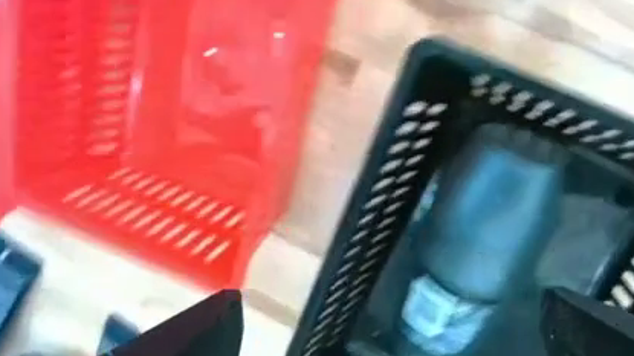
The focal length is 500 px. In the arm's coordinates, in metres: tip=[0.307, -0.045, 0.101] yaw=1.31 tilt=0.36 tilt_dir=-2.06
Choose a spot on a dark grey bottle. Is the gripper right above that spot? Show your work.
Dark grey bottle: at (475, 257)
Going straight down, the gripper lands at: (454, 237)
Error right in the image ≈ 0.007 m
Error up in the image ≈ -0.006 m
Image right, in the arm's axes = (cos(yaw), sin(yaw)) = (cos(1.31), sin(1.31)) = (0.258, 0.966)
Image up, in the arm's axes = (-sin(yaw), cos(yaw)) = (-0.966, 0.258)
Move = error right × image right + error up × image up = 0.007 × (0.258, 0.966) + (-0.006) × (-0.966, 0.258) = (0.008, 0.005) m
Target = tip + move = (0.307, -0.045) + (0.008, 0.005) = (0.315, -0.040) m
Length of the move = √(0.008² + 0.005²) = 0.009 m
Lined up (within 0.02 m)? 0.009 < 0.02, so yes
